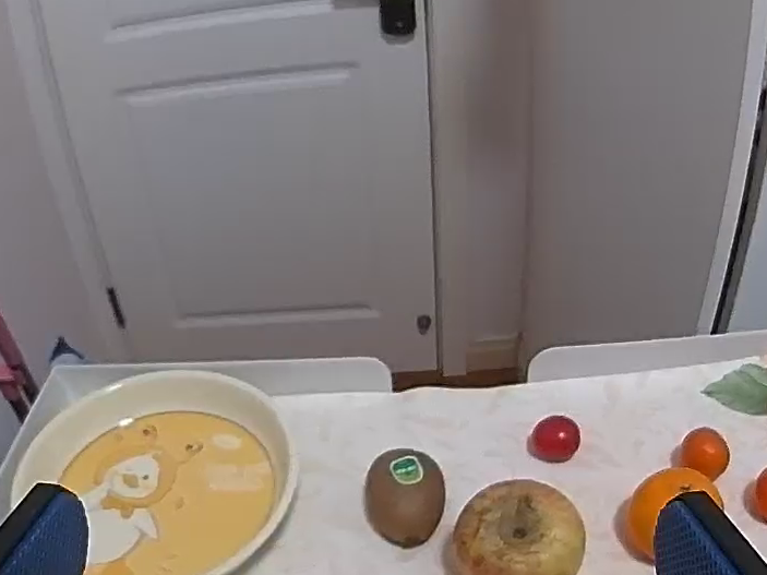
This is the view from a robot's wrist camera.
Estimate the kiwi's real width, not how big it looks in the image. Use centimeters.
4.9cm
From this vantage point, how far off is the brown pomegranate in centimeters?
32.5cm
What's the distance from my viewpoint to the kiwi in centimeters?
38.3cm
